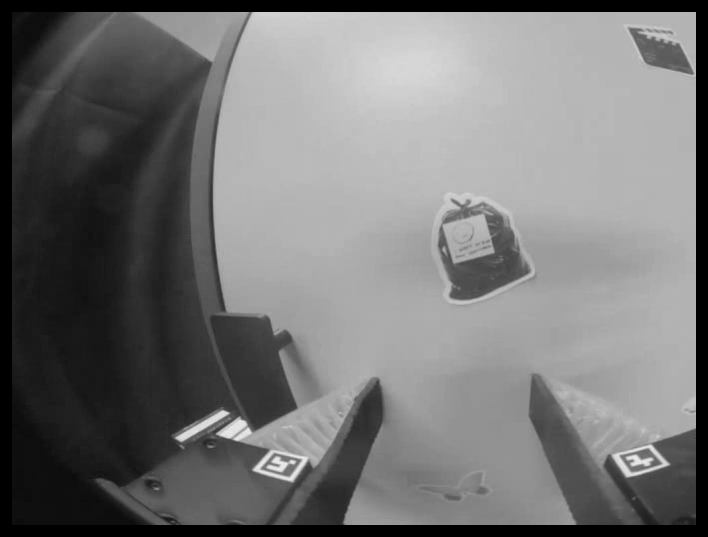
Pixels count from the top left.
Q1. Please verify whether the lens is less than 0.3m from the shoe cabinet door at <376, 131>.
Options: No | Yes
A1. Yes

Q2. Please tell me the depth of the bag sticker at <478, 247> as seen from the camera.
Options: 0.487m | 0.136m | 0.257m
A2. 0.136m

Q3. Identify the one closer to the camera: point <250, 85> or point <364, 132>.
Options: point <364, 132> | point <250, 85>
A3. point <364, 132>

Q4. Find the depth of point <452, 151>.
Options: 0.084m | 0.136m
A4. 0.136m

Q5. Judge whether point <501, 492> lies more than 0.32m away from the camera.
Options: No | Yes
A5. No

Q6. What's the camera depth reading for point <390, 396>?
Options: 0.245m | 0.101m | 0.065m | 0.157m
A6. 0.157m

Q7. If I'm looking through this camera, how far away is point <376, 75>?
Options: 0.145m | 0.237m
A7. 0.145m

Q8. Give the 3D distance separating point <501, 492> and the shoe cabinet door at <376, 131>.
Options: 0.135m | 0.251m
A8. 0.251m

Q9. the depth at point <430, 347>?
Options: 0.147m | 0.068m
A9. 0.147m

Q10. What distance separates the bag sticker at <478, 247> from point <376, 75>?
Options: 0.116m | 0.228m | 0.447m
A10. 0.116m

